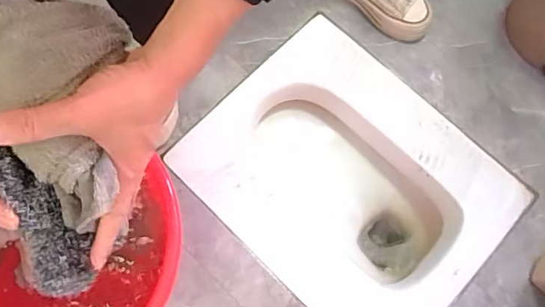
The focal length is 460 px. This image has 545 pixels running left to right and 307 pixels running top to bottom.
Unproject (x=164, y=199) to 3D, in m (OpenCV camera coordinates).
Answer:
(-0.112, 0.048, 0.479)

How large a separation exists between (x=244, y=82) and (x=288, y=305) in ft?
1.324

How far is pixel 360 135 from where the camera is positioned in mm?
894

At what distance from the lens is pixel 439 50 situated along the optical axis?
911mm

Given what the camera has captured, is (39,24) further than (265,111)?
No

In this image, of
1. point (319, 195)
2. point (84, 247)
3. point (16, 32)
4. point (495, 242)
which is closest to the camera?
point (16, 32)

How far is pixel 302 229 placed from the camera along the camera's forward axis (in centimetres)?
85.8

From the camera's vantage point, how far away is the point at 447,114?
34.45 inches

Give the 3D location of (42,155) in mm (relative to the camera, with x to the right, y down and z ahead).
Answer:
(-136, 1, 272)

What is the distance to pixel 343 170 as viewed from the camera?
0.940 meters

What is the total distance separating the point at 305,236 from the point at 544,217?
1.397ft

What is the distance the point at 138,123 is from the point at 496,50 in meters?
0.849

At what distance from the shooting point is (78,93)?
10.67 inches

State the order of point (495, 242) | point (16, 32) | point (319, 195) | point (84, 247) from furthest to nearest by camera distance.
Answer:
point (319, 195) > point (495, 242) > point (84, 247) > point (16, 32)

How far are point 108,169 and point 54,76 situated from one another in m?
0.064

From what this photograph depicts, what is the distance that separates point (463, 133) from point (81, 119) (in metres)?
0.754

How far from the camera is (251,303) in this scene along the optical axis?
0.751 m

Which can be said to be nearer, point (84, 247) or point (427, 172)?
point (84, 247)

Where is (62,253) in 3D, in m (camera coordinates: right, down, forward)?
(-0.144, 0.068, 0.316)

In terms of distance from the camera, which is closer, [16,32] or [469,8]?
[16,32]

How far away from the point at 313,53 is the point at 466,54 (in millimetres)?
313

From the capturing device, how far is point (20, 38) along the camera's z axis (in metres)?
0.263

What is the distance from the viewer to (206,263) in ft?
2.525
